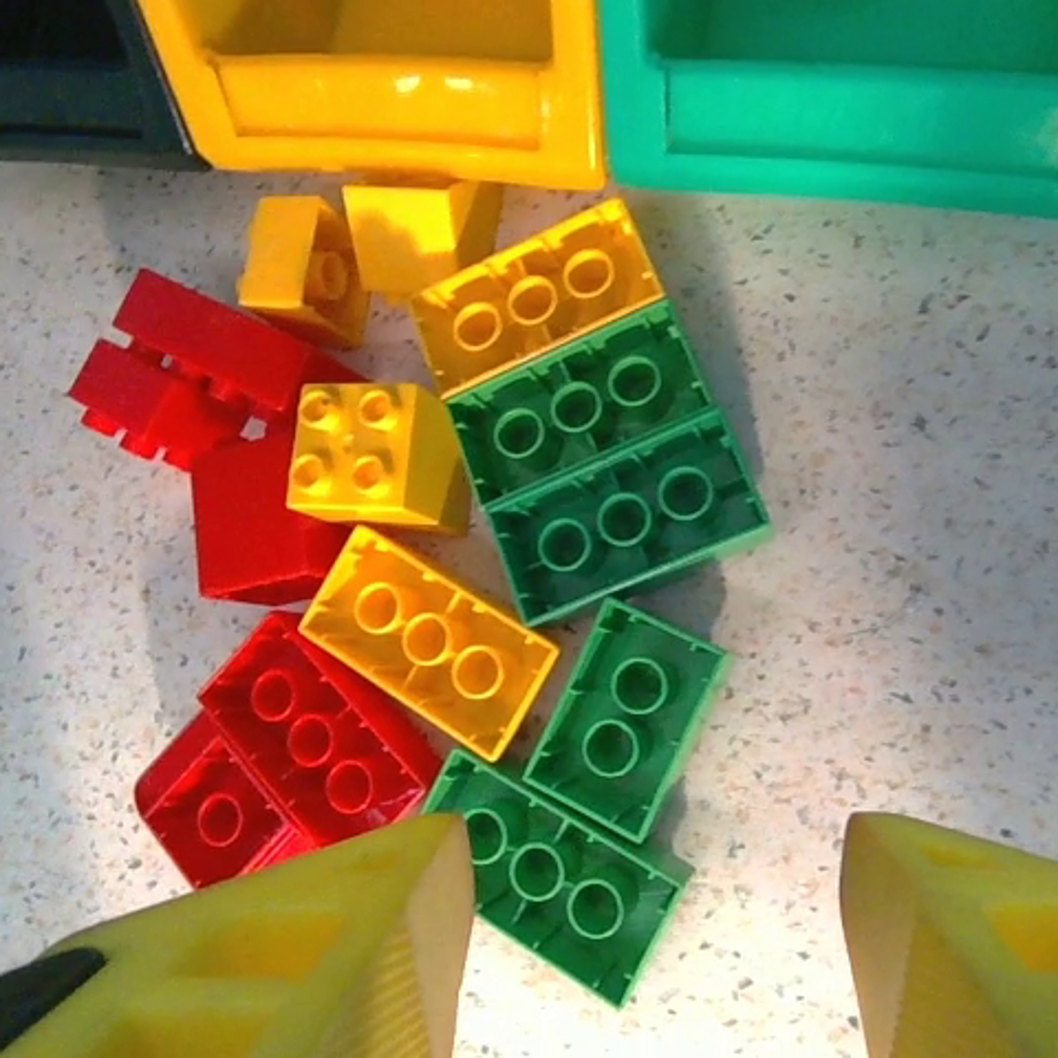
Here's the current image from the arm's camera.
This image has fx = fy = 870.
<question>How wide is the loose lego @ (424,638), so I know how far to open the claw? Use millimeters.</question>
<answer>33</answer>
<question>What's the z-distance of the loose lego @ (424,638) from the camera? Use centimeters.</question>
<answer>21.7</answer>
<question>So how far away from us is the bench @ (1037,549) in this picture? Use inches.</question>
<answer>8.2</answer>
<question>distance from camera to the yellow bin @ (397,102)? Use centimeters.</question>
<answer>21.9</answer>
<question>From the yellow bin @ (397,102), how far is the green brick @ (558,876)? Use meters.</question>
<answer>0.195</answer>
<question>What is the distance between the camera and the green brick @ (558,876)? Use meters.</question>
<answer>0.198</answer>
